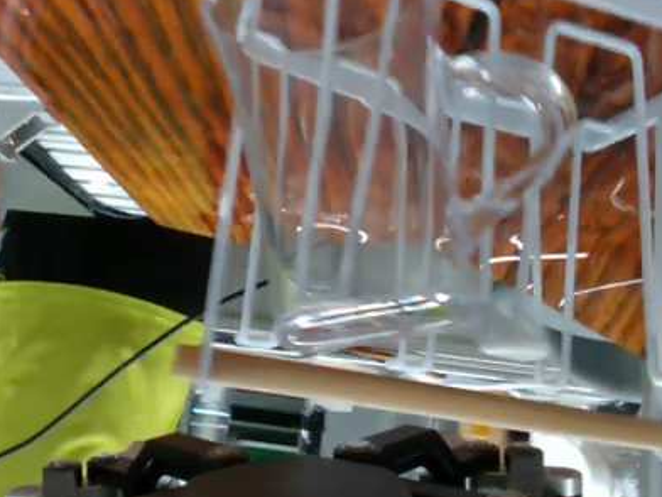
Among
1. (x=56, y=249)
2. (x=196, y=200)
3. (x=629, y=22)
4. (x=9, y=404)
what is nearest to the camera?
(x=629, y=22)

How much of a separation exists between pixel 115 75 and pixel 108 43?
42mm

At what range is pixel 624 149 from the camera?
502 millimetres

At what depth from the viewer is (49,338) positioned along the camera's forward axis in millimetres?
1274

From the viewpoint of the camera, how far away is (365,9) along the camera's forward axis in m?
0.370

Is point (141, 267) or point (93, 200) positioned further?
point (141, 267)

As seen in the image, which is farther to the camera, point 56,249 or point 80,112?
point 56,249

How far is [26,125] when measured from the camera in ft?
1.820

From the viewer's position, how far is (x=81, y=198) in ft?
2.464

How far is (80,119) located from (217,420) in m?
2.240

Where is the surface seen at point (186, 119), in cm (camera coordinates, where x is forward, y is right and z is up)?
(53.5, -10.2, 9.1)

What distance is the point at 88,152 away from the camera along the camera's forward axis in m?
0.629

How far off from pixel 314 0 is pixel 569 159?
23.6 cm

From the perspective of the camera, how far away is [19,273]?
134.2cm

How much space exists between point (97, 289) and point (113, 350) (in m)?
0.111

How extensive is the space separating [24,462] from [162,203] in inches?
25.60

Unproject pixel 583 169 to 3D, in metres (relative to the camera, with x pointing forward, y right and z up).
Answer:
(0.545, 0.177, 0.055)

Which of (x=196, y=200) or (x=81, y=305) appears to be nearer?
(x=196, y=200)

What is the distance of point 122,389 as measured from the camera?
1251 millimetres

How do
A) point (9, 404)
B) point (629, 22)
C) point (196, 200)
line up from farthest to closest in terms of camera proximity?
point (9, 404) > point (196, 200) > point (629, 22)

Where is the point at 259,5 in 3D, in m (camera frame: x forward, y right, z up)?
(0.372, -0.035, 0.119)

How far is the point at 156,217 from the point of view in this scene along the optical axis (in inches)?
32.01

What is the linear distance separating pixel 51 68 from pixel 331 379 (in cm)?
29.5
